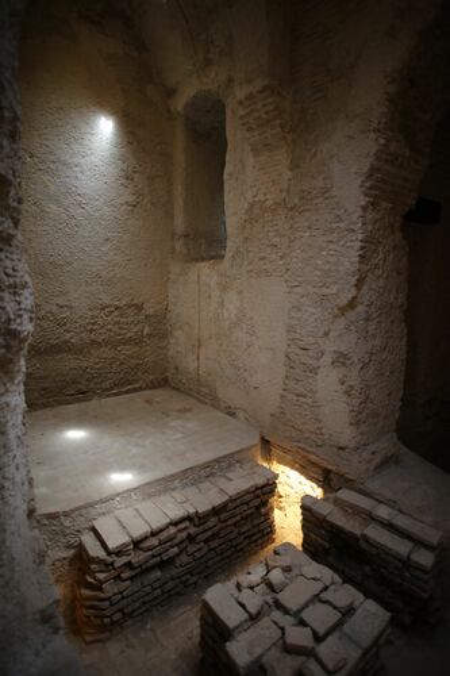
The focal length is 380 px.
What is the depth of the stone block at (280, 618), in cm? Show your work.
Edge pixels: (270, 612), (294, 624)
Physical size ≈ 16.5 cm
Size in the image = √((294 − 270)² + (624 − 612)²) = 27 px
Distance from the camera = focal length × physical size / size in the image = 380 × 16.5 / 27 = 232.2 cm
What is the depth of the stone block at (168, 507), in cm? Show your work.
Edge pixels: (157, 496), (180, 521)
Physical size ≈ 28.6 cm
Size in the image = √((180 − 157)² + (521 − 496)²) = 34 px
Distance from the camera = focal length × physical size / size in the image = 380 × 28.6 / 34 = 319.6 cm
